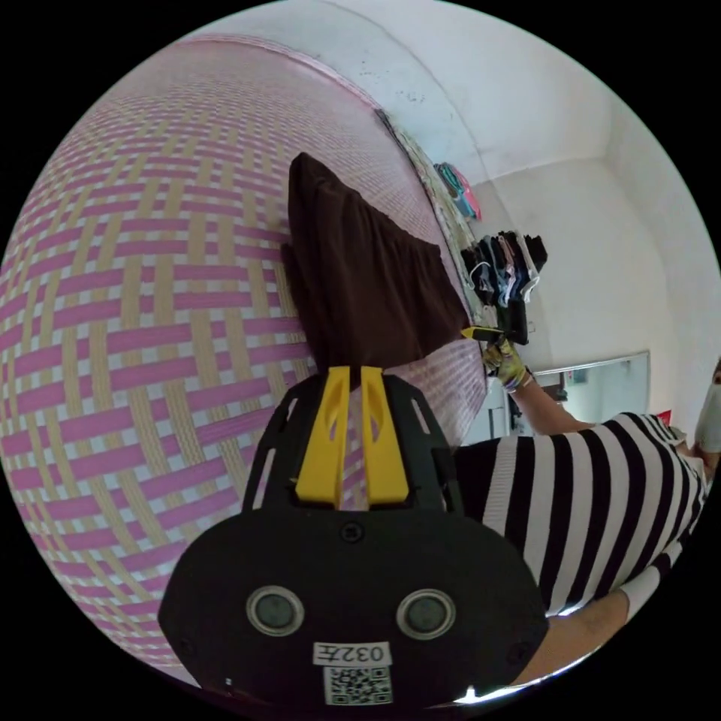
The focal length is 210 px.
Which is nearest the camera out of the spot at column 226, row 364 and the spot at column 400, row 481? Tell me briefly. The spot at column 400, row 481 is the nearer one.
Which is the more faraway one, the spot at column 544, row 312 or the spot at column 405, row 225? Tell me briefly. The more distant is the spot at column 544, row 312.
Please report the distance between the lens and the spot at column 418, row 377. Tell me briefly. Estimated at 41.4 cm.
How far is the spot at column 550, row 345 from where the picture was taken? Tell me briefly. The spot at column 550, row 345 sits about 172.9 cm away.
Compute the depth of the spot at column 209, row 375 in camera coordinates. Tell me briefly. The camera is 14.8 cm from the spot at column 209, row 375.
